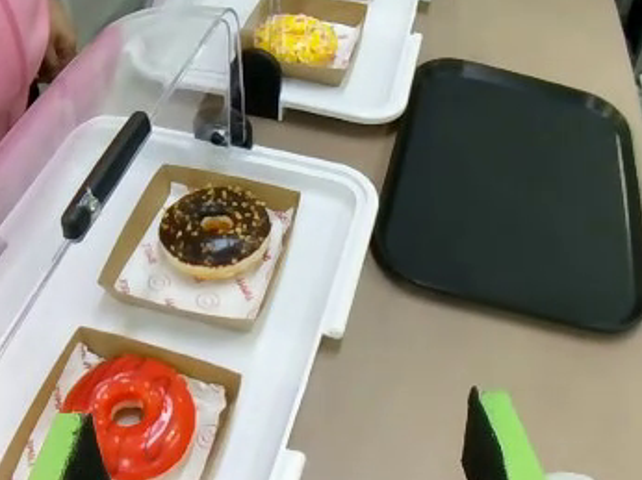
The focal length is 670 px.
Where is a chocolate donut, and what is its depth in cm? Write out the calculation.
Pixel: (216, 228)
Opposite edges: (160, 232), (269, 232)
Size in the image = 269 - 160 = 109 px
True size ≈ 9.0 cm
Depth = focal length * true size / size in the image = 670 * 9.0 / 109 = 55.3 cm
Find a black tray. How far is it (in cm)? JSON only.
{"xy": [513, 210], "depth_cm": 60.5}
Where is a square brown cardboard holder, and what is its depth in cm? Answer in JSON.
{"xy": [277, 197], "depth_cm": 59.2}
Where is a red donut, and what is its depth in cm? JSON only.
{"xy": [141, 451], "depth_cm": 41.6}
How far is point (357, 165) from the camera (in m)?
0.646
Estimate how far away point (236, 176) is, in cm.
59.8
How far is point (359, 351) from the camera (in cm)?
50.8
